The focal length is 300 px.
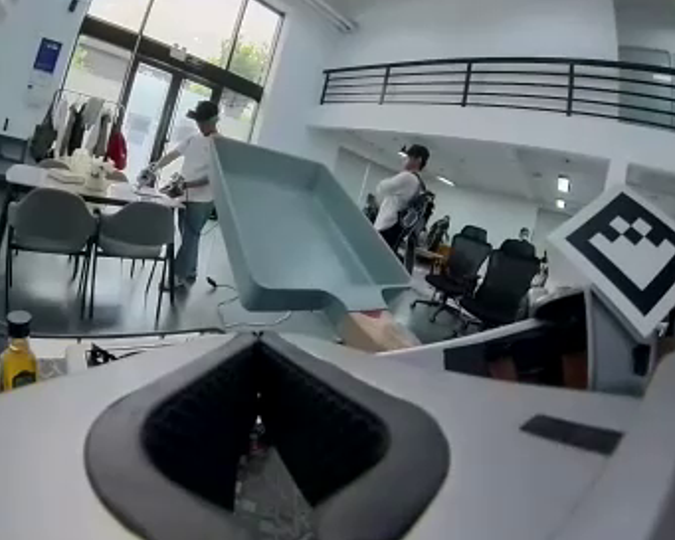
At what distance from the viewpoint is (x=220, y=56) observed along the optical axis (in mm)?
3967

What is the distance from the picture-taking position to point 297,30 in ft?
15.111

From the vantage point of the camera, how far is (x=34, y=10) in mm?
1553

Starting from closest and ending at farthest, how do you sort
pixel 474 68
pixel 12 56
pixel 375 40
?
1. pixel 12 56
2. pixel 474 68
3. pixel 375 40

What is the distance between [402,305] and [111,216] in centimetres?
326.4

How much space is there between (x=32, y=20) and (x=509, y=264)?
6.536 metres

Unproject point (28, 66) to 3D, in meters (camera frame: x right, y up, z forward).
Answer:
(-3.842, 2.384, 1.866)

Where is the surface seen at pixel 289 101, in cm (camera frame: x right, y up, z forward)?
(-80.1, 320.2, 509.1)

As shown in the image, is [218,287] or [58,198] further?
[218,287]

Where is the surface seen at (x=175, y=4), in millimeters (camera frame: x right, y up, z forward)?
(-2403, 4153, 3018)

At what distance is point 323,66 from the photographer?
5337 millimetres

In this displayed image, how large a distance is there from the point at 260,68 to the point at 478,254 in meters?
4.762

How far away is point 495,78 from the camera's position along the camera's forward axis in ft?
12.516

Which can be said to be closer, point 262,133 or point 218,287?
point 218,287

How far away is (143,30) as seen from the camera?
2869 mm

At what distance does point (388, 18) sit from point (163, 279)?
6041mm

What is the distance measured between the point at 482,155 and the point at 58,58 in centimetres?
670.3

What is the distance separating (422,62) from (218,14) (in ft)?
12.066

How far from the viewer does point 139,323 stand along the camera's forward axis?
1.672 meters

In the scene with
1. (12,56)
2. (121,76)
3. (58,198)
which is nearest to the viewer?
(58,198)

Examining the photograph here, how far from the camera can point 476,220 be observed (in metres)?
7.034

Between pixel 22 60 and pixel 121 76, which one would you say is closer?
pixel 22 60

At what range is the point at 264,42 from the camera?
14.514ft
